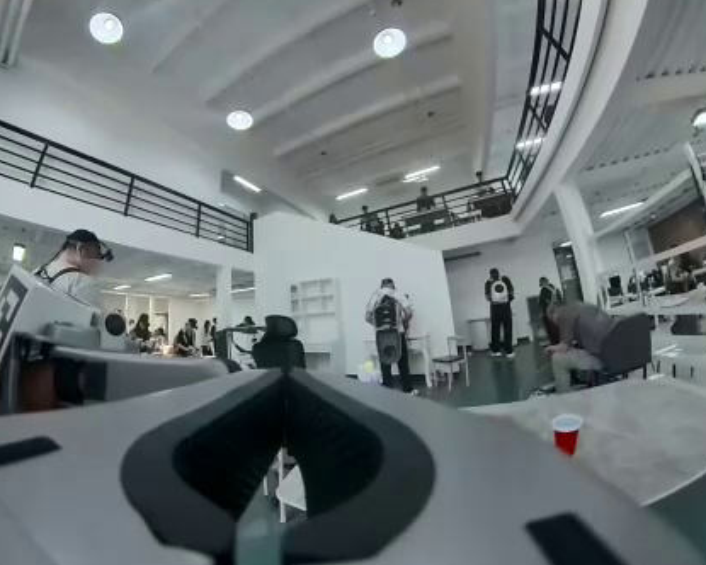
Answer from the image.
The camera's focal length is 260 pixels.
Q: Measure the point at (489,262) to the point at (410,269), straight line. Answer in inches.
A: 111.6 inches
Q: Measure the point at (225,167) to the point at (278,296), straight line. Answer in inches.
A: 138.3 inches
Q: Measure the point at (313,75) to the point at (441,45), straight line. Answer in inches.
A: 118.0 inches
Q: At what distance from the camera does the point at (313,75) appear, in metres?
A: 4.561 metres
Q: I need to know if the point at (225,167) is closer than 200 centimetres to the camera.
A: No
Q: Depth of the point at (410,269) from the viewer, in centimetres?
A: 454.2 centimetres
